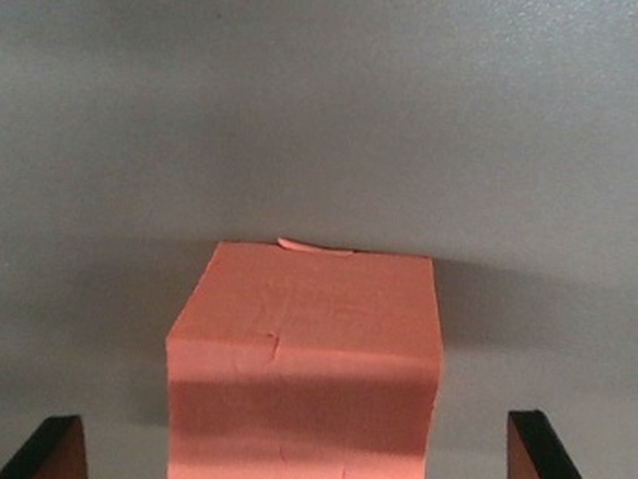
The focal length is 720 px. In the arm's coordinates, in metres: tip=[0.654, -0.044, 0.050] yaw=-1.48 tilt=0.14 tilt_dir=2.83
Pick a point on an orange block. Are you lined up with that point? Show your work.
Orange block: pixel (303, 437)
Where the gripper would land: (298, 429)
Gap right in the picture ≈ 0.001 m
Gap up in the picture ≈ -0.001 m
Picture right, in the arm's axes = (cos(yaw), sin(yaw)) = (cos(-1.48), sin(-1.48)) = (0.091, -0.996)
Picture up, in the arm's axes = (-sin(yaw), cos(yaw)) = (0.996, 0.091)
Move = gap right × picture right + gap up × picture up = 0.001 × (0.091, -0.996) + (-0.001) × (0.996, 0.091) = (-0.001, -0.001) m
New position = tip + move = (0.654, -0.044) + (-0.001, -0.001) = (0.653, -0.045) m
Length of the move = √((-0.001)² + (-0.001)²) = 0.001 m
Lined up (within 0.02 m)? 0.001 < 0.02, so yes
